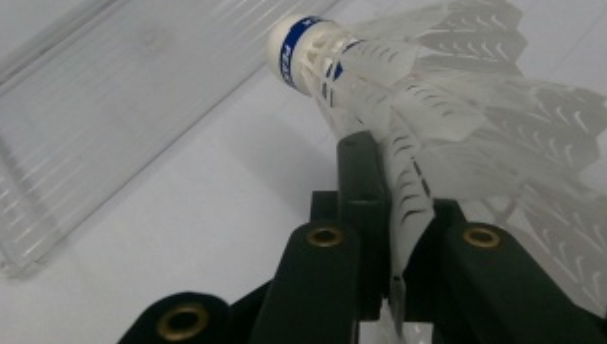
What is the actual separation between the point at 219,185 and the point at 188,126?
0.042m

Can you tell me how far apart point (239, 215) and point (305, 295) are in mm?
136

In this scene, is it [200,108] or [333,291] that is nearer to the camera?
[333,291]

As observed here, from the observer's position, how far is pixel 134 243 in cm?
20.1

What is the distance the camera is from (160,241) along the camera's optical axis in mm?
198

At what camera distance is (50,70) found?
27.7 centimetres

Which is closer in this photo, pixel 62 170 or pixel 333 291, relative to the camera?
pixel 333 291

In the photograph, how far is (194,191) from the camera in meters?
0.206

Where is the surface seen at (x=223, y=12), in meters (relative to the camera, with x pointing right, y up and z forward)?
(-0.047, 0.096, 0.262)

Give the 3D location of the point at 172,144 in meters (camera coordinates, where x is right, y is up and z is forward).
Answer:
(-0.065, 0.014, 0.224)

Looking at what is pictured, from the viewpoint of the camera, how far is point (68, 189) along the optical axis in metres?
0.226

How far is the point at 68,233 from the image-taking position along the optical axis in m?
0.213

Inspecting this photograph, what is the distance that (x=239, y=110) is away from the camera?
0.223 metres

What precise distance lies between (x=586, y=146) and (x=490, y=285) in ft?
0.435

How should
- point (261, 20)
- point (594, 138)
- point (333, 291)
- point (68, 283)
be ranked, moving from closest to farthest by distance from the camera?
point (333, 291)
point (594, 138)
point (68, 283)
point (261, 20)

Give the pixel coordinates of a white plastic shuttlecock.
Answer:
(420, 90)

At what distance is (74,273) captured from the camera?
7.96 inches

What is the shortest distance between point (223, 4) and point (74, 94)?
3.97 inches
